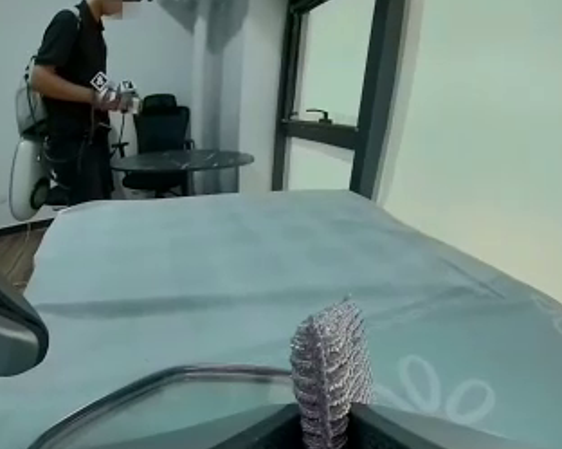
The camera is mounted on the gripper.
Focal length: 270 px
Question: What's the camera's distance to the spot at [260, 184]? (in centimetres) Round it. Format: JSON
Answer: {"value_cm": 205}

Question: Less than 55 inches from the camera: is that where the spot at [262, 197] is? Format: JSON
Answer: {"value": true}

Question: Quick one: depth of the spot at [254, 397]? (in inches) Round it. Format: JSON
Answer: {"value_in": 7}

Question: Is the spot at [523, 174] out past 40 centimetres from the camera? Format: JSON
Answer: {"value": true}

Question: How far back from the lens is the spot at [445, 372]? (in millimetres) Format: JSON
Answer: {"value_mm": 205}

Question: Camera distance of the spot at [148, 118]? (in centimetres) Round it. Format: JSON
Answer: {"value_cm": 241}

